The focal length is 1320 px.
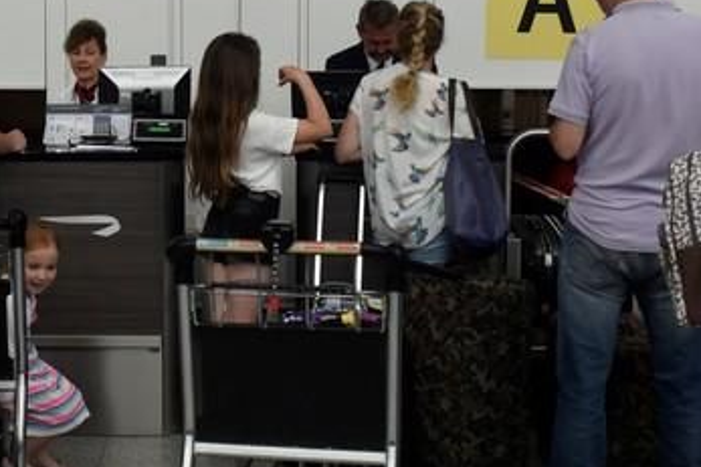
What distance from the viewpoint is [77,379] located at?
15.5ft

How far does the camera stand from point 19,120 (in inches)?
269

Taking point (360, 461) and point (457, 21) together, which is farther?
point (457, 21)

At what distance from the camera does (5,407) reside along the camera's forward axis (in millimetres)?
3950

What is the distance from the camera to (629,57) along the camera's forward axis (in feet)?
11.1

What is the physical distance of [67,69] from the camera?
667 cm

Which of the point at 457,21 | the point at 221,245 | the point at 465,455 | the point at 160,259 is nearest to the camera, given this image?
the point at 221,245

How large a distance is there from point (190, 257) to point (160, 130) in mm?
2120

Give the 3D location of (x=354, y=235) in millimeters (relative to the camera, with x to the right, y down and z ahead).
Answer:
(14, 7, 4665)

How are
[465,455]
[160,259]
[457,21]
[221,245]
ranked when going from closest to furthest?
1. [221,245]
2. [465,455]
3. [160,259]
4. [457,21]

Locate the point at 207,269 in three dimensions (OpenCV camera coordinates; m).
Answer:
(-0.44, 0.11, 4.08)

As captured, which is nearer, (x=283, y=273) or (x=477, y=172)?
(x=477, y=172)

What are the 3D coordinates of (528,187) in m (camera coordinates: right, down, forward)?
(0.66, -0.17, 4.93)

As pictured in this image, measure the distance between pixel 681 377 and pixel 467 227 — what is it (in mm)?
761

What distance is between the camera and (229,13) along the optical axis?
6.66m

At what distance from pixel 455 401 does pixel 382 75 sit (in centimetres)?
98

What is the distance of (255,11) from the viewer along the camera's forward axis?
6.67 metres

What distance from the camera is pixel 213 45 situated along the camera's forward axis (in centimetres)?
402

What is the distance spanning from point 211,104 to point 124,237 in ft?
2.77

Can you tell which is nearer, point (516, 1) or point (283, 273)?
point (283, 273)

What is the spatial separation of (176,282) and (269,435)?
407 mm

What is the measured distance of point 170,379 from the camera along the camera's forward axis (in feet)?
15.7

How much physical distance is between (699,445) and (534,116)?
11.0ft
